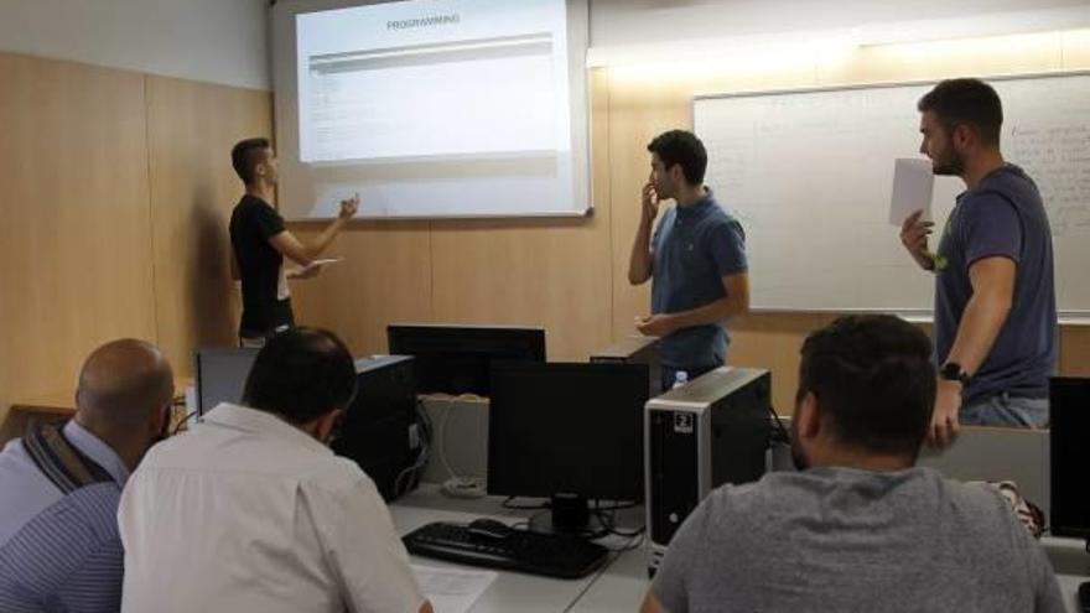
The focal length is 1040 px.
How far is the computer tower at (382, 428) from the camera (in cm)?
280.5
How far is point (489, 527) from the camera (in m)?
2.424
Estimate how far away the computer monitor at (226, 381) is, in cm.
295.3
